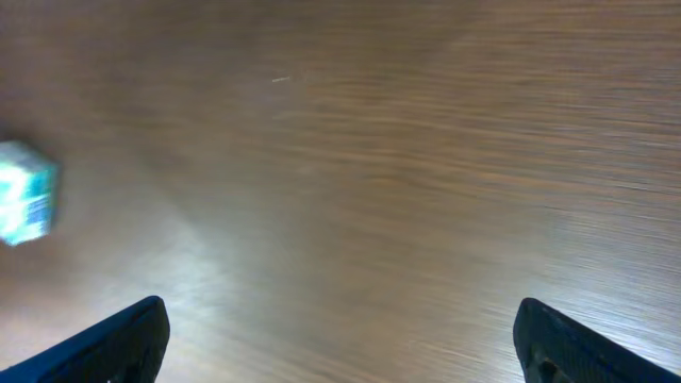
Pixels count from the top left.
Question: How far left/right must the TCP travel to sit in line with the green packet?
1) 10.2 inches to the right 2) 10.2 inches to the left
Answer: 2

Question: How much more must the gripper move forward for its fingers to be level with the green packet?
1) 7.5 inches 2) 15.0 inches 3) 3.8 inches
Answer: 1

